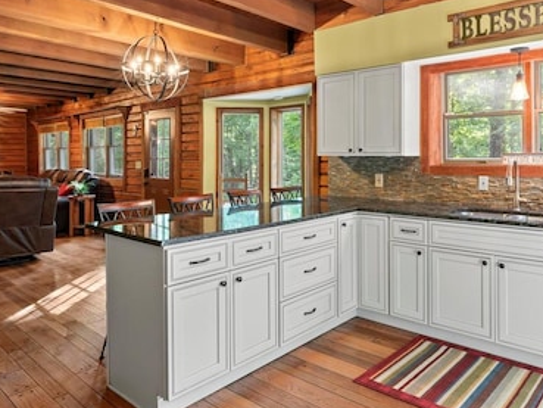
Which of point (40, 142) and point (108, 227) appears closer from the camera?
point (108, 227)

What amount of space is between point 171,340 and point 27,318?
2.21 meters

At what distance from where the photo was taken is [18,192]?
5.70 meters

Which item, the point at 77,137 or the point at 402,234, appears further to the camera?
the point at 77,137

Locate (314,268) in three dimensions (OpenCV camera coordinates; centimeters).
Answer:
(32, 46, 318)

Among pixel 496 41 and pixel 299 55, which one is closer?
pixel 496 41

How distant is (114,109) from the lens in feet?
26.6

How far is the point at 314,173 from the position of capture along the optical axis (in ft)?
15.3

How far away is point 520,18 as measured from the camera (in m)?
2.87

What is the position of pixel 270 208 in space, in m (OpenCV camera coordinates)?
(0.01, 0.02, 3.48)

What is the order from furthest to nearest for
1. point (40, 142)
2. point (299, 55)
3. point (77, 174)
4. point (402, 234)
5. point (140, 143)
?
1. point (40, 142)
2. point (77, 174)
3. point (140, 143)
4. point (299, 55)
5. point (402, 234)

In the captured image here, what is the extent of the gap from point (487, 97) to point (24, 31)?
14.6 ft

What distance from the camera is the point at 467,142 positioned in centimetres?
350

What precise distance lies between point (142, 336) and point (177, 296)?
350 mm

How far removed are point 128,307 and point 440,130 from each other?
276 cm

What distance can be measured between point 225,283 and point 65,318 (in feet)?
6.62

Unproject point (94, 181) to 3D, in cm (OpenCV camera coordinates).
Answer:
(-314, -45, 841)

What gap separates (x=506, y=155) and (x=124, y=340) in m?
2.83

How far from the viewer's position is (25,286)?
500 cm

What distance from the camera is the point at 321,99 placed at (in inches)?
158

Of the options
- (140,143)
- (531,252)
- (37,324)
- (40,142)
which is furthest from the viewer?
(40,142)

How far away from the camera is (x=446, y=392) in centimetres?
248

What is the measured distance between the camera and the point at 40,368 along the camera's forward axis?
3101 mm
